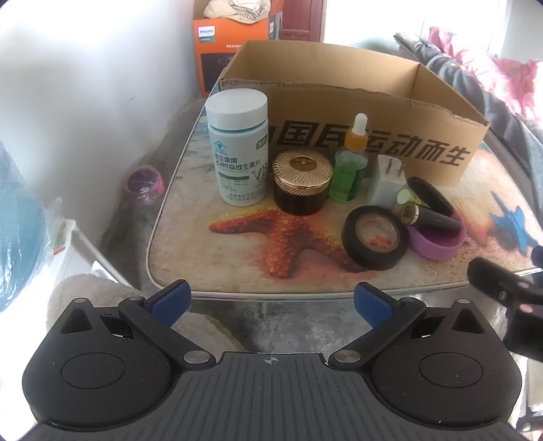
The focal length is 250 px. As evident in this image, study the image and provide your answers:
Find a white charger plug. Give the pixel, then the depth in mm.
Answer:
(386, 181), 215 mm

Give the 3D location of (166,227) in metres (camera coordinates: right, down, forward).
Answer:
(-0.104, 0.003, 0.235)

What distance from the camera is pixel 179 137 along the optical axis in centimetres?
111.4

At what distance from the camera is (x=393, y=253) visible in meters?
0.205

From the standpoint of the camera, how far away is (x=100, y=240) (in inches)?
30.11

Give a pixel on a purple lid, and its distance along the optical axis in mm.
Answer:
(438,244), 202 mm

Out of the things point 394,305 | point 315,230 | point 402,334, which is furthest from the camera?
point 315,230

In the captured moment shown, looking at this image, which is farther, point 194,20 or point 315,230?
point 194,20

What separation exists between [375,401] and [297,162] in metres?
0.209

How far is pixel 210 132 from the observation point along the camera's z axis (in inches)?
7.53

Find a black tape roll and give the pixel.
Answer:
(375,237)

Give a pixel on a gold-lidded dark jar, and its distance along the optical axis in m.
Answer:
(302, 183), 0.214 m

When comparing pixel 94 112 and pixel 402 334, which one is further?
pixel 94 112

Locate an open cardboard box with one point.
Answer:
(373, 135)

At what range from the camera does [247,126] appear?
0.596ft

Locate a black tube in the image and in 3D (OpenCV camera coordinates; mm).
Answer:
[431,217], at (141, -5, 196)

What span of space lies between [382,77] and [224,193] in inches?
13.28

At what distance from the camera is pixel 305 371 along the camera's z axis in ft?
0.179

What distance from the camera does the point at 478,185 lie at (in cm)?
29.1

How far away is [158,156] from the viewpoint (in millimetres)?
1026

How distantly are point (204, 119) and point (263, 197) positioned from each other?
0.610ft

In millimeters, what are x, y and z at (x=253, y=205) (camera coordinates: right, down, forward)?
(-20, -18, 252)

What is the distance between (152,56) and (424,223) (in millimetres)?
1212
